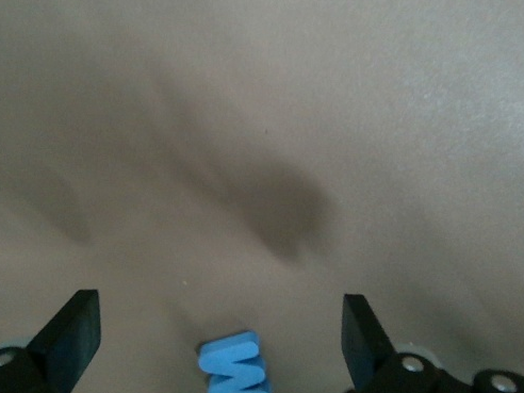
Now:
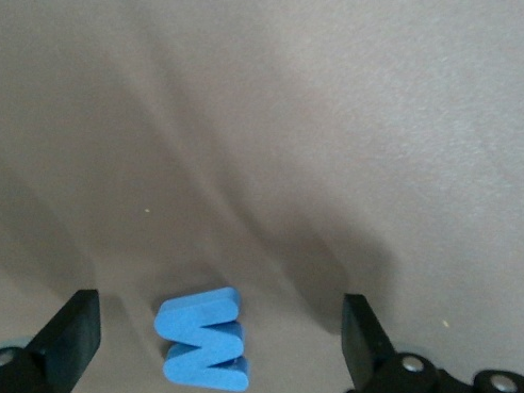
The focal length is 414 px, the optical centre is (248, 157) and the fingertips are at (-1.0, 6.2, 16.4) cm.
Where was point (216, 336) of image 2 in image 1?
[244, 368]
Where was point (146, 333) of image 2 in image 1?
[193, 371]
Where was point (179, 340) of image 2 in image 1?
[217, 372]
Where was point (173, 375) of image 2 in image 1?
out of view
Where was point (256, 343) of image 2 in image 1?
[275, 369]
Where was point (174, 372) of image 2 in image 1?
out of view
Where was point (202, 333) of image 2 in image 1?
[234, 367]
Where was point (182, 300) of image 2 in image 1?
[216, 344]
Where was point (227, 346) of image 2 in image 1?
[253, 375]
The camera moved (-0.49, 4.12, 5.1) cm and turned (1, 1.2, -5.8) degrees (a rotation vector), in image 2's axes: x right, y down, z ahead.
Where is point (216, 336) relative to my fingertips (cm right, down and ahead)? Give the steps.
In image 1: (244, 368)
Lens distortion: small
With the camera's turn undone = (244, 368) rotated by (-1, -1.2, 5.8) degrees = (213, 375)
Disparity in y = 375 - 336 = 39 px
Pixels from centre = 375 - 157 = 218 px
Depth = (focal length * move down - pixels from centre * move ahead) / disparity = (414 * 4.12 - 218 * 5.1) / 39 = (1705.68 - 1111.8) / 39 = 593.88 / 39 = 15.2 cm
Right of the camera = (x - centre x) * depth / focal length = (216 - 248) * 15.2 / 414 = -1.2 cm
Down from the camera = (y - centre y) * depth / focal length = (336 - 157) * 15.2 / 414 = 6.6 cm
Offset = (right, down, depth) - fingertips = (-1.2, 6.6, 15.2) - (-1.0, 6.2, 16.4) = (-0.2, 0.4, -1.2) cm
Between the fingers? yes
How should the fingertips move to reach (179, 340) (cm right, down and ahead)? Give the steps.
In image 1: (217, 372)
Lens distortion: small
With the camera's turn undone = (217, 372) rotated by (-1, -1.2, 5.8) degrees = (186, 377)
Disparity in y = 377 - 340 = 37 px
Pixels from centre = 377 - 157 = 220 px
Depth = (focal length * move down - pixels from centre * move ahead) / disparity = (414 * 4.12 - 220 * 5.1) / 37 = (1705.68 - 1122) / 37 = 583.68 / 37 = 15.8 cm
Right of the camera = (x - centre x) * depth / focal length = (179 - 248) * 15.8 / 414 = -2.6 cm
Down from the camera = (y - centre y) * depth / focal length = (340 - 157) * 15.8 / 414 = 7.0 cm
Offset = (right, down, depth) - fingertips = (-2.6, 7.0, 15.8) - (-1.0, 6.2, 16.4) = (-1.6, 0.8, -0.6) cm
Between the fingers? yes
